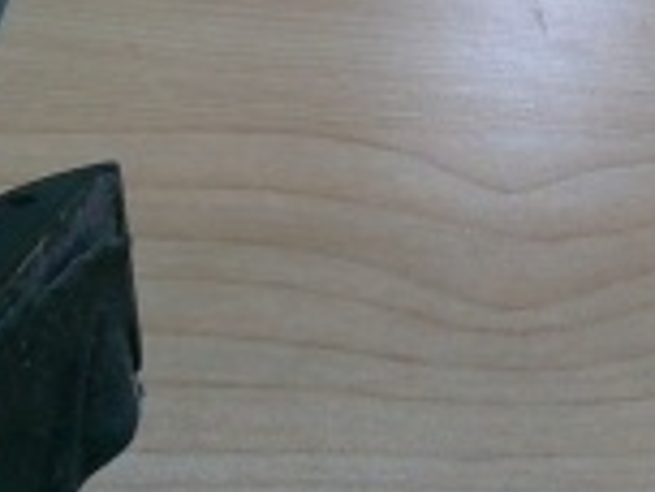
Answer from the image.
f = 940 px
For point (239,463) versus point (523,2), the deeper object is point (523,2).
Of point (458,23) and point (191,451), the one nearer the lens is point (191,451).
The distance from the camera to point (394,433) is 13 cm.
